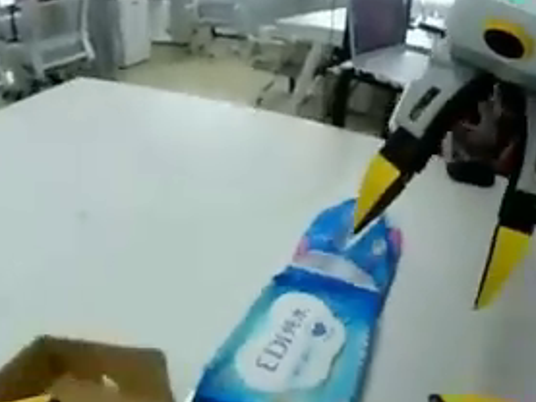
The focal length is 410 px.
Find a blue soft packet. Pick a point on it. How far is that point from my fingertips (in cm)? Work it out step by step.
Where the fingertips would meet: at (237, 377), depth ≈ 12.4 cm
Blue soft packet: at (289, 370), depth ≈ 30.4 cm
Ahead = object depth - fingertip depth = 30.4 - 12.4 = 18.0 cm
Right of the fingertips ≈ 3.7 cm
Down from the fingertips ≈ 6.7 cm
Straight-line distance = √(ahead² + right² + down²) = √(18.0² + 3.7² + 6.7²) = 19.6 cm
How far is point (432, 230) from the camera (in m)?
0.522
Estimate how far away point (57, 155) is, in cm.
67.5
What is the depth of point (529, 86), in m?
0.177
